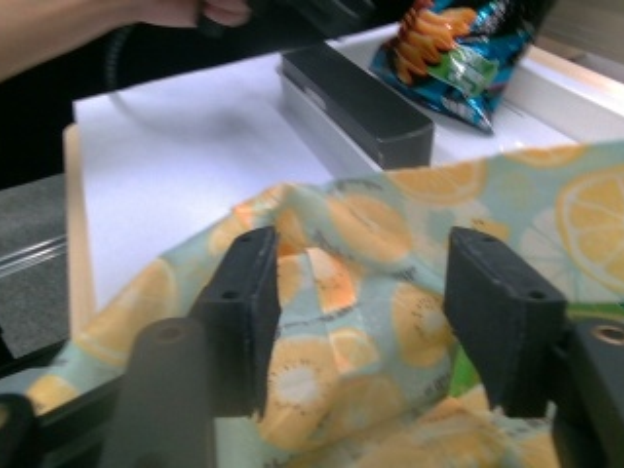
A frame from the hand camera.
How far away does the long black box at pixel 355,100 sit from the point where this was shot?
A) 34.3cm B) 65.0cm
A)
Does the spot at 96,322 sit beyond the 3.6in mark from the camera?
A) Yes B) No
A)
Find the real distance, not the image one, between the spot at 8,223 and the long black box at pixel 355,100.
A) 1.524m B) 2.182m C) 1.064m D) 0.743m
A)
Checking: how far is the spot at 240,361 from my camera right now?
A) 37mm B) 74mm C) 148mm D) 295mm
B)
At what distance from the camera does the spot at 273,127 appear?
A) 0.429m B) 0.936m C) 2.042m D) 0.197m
A)
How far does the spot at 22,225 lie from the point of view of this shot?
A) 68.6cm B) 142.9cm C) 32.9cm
B)
